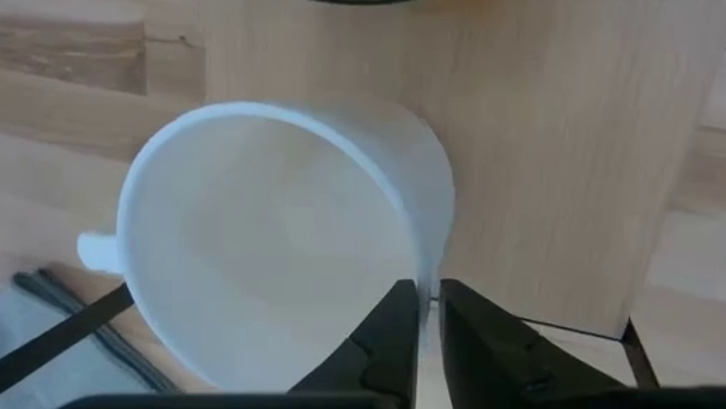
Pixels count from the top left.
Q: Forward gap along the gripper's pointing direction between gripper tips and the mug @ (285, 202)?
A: 5.6 cm
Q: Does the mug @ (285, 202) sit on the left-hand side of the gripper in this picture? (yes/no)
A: Yes
